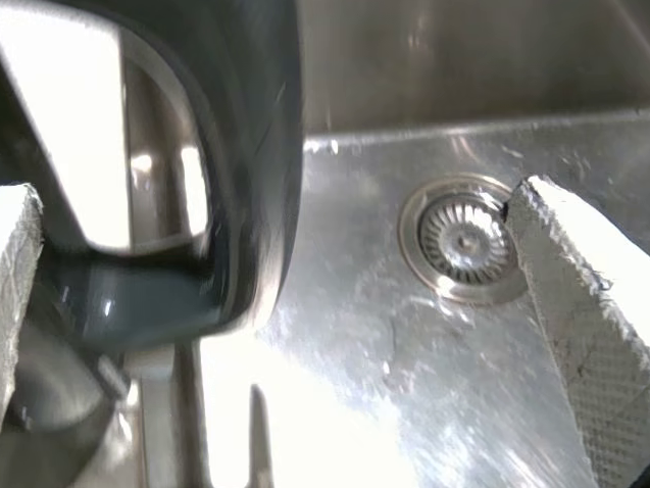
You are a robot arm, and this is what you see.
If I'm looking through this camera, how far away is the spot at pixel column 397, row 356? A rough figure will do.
521 mm.

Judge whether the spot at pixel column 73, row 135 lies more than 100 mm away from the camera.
Yep

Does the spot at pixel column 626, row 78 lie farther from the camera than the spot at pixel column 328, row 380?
Yep

